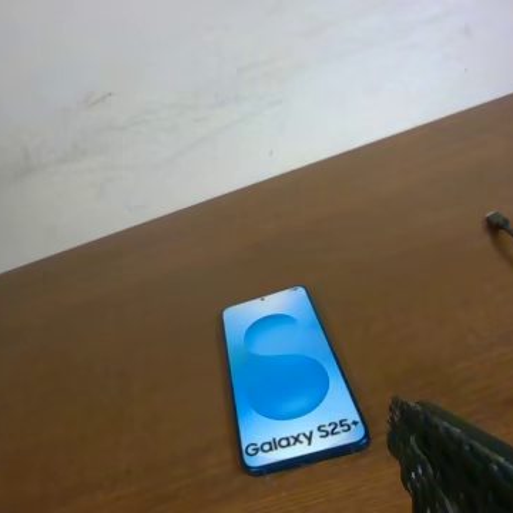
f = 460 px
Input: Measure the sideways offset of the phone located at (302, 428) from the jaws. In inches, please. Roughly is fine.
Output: right by 3 inches
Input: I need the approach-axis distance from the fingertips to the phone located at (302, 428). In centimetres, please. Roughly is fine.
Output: 14 centimetres
